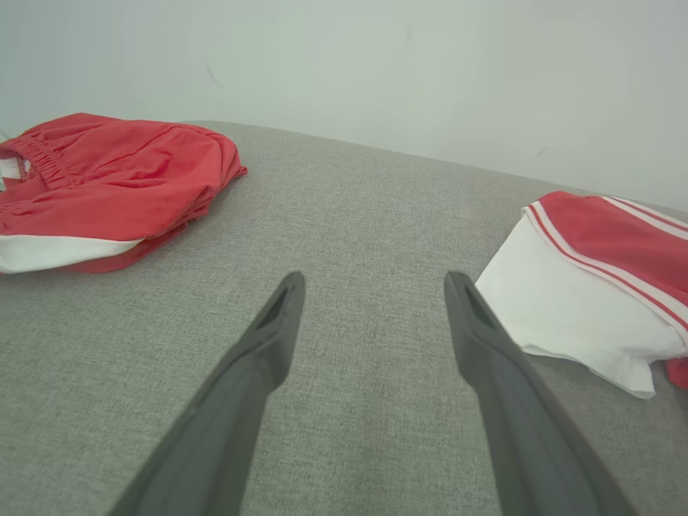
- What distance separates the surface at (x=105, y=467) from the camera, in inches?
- 6 inches
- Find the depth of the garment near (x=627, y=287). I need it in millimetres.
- 216 millimetres
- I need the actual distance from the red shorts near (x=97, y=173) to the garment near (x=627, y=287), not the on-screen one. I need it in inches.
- 16 inches
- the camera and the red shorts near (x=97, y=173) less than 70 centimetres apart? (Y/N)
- Y
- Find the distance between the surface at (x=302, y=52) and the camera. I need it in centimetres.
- 57 centimetres
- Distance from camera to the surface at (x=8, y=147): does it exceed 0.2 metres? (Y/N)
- Y
